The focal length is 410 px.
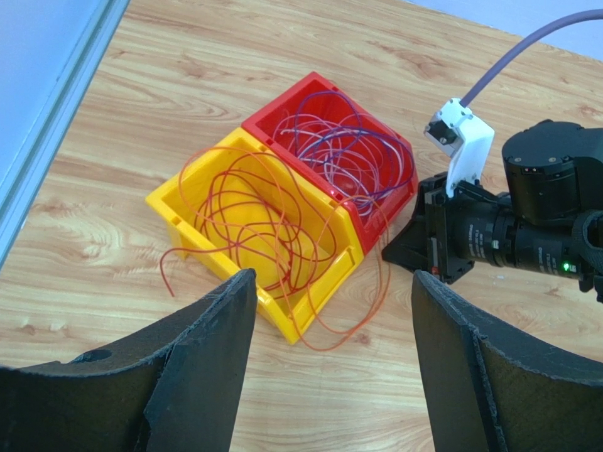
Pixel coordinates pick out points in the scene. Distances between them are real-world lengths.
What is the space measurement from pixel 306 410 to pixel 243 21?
524mm

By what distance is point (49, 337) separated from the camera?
0.37 m

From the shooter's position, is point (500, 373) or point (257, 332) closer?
point (500, 373)

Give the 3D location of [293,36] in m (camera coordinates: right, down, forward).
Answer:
(-0.011, -0.279, 0.603)

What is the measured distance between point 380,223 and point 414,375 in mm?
164

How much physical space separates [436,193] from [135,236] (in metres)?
0.30

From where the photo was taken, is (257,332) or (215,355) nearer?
(215,355)

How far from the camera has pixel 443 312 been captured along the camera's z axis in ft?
0.34

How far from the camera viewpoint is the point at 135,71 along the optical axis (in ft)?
1.71

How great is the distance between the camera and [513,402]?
6.2cm

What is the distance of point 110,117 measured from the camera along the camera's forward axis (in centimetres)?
48.5

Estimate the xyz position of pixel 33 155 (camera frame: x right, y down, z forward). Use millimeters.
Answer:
(-308, -81, 495)

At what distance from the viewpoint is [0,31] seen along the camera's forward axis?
1.418ft

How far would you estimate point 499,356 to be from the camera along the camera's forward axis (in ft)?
0.24

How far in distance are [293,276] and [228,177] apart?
0.414 feet

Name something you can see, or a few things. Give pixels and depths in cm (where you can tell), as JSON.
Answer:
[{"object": "yellow bin", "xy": [171, 204], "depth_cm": 37.8}, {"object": "table", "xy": [347, 389], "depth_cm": 39.5}, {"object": "cables", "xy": [344, 156]}]

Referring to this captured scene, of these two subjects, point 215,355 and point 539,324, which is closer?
point 215,355

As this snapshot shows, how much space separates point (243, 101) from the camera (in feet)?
1.74
